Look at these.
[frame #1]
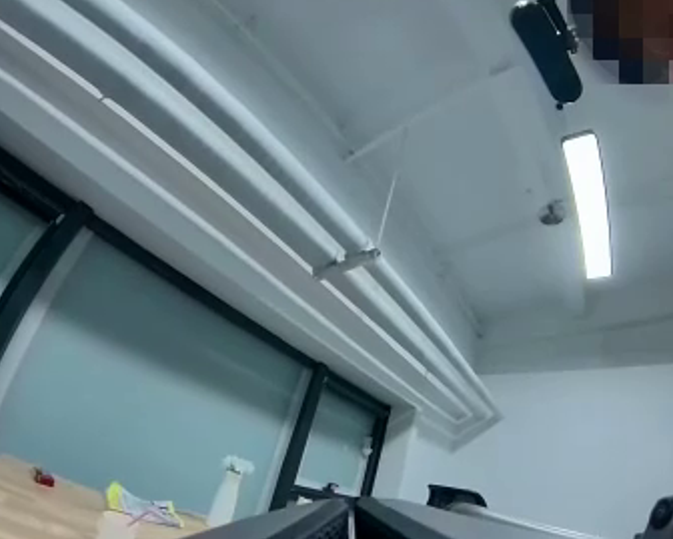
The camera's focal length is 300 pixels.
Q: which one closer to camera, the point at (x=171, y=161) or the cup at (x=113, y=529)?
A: The cup at (x=113, y=529).
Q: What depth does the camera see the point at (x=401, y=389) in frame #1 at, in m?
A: Around 2.14 m.
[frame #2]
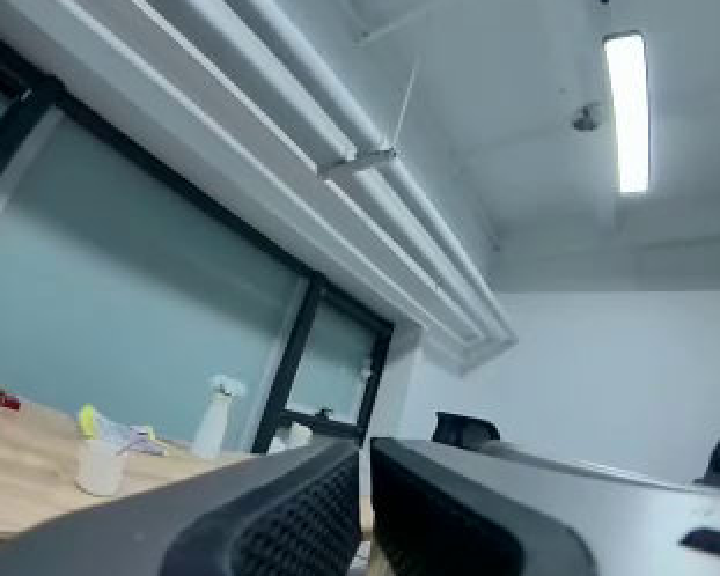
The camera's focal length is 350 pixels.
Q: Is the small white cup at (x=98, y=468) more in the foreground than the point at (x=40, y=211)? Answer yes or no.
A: Yes.
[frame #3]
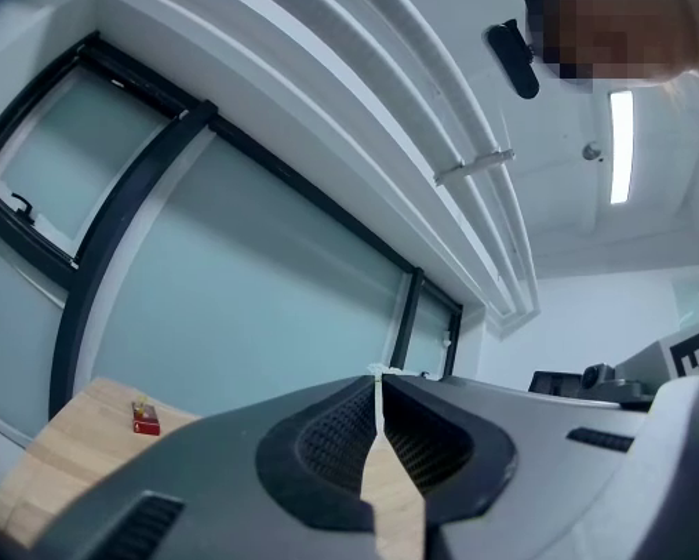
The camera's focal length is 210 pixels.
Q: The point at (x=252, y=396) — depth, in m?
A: Around 0.83 m.
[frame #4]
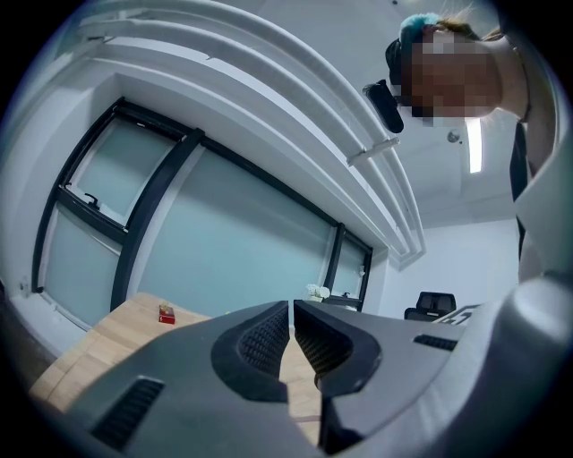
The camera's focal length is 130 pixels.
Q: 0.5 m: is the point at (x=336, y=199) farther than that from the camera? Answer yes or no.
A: Yes.
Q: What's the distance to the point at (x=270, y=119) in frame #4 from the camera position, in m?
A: Around 0.77 m.
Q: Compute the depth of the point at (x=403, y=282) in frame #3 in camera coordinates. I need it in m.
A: Around 1.50 m.
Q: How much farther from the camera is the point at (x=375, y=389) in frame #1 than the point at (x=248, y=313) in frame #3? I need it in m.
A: 1.24 m.
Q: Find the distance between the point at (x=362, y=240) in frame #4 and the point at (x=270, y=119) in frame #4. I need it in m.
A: Around 1.78 m.
